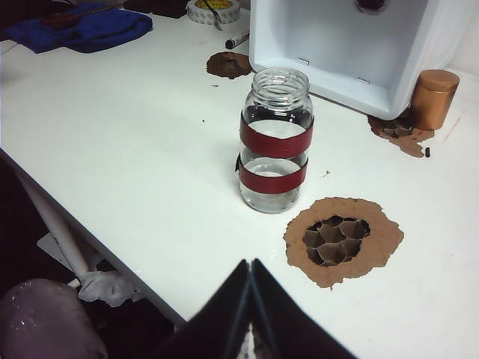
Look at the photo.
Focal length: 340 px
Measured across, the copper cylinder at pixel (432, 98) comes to 4.8 cm.
